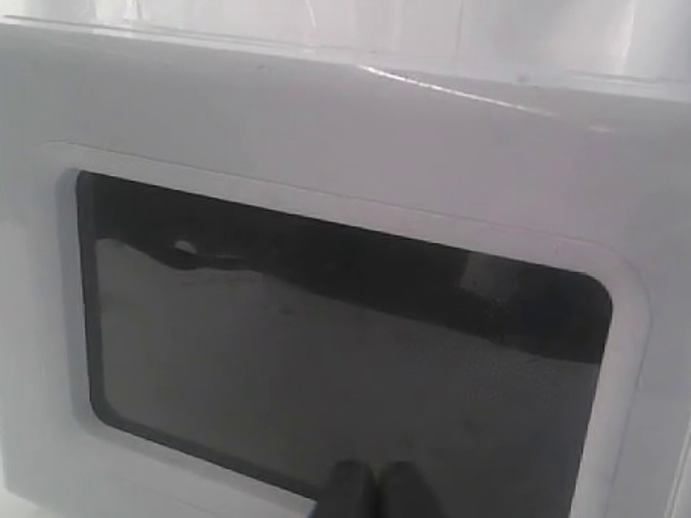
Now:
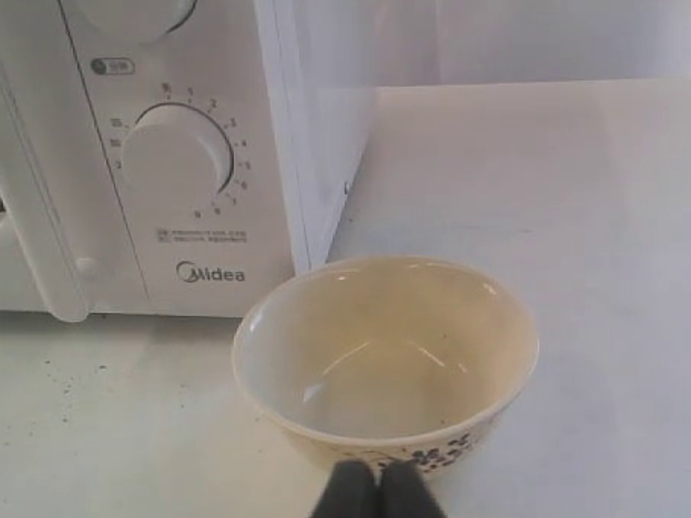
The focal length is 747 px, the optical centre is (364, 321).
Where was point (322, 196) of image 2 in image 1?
out of view
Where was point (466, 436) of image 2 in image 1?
out of view
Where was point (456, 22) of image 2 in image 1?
out of view
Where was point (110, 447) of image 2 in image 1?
out of view
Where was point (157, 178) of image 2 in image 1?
out of view
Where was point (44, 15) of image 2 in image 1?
out of view
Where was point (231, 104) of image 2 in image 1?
out of view
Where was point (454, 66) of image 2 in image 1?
out of view
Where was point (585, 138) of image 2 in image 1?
out of view
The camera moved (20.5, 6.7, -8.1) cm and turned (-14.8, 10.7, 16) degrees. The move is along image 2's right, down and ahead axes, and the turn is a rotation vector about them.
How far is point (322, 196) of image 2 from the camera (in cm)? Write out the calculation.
Match in image 1: out of view, so can't triangulate
Estimated depth ≈ 43.3 cm
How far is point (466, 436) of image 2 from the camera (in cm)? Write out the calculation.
Match in image 1: out of view, so can't triangulate
Estimated depth ≈ 27.4 cm
